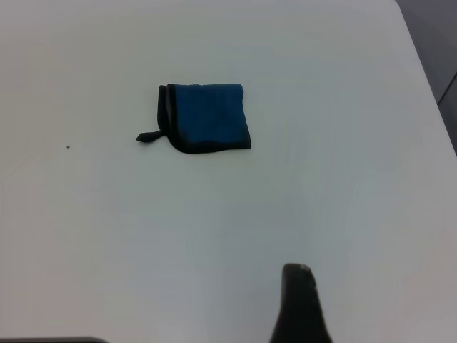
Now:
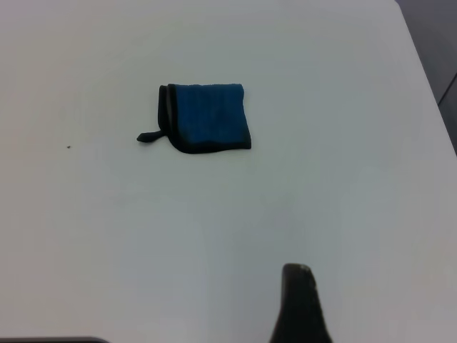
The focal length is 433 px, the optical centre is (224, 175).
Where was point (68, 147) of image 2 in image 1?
[67, 147]
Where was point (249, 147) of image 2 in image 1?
[249, 147]
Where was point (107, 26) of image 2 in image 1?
[106, 26]
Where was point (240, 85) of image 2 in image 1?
[239, 85]
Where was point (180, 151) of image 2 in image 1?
[179, 151]
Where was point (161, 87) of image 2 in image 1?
[161, 87]
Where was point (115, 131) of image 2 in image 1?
[114, 131]
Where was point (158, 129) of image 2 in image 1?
[158, 129]
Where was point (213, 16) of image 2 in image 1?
[213, 15]
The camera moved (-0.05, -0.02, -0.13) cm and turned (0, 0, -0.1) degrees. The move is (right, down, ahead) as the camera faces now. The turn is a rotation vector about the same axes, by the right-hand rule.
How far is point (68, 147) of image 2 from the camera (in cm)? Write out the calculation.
In image 1: (67, 147)
Lens distortion: small
Without the rotation = (67, 147) rotated by (0, 0, 0.1) degrees = (67, 147)
Shift in x = 67 − 68 = -1 px, too small to triangulate
Depth ≈ 56.5 cm
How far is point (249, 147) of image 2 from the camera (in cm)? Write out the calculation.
In image 1: (249, 147)
Lens distortion: small
Without the rotation = (249, 147) rotated by (0, 0, 0.1) degrees = (249, 147)
Shift in x = 249 − 249 = 0 px, too small to triangulate
Depth ≈ 57.2 cm
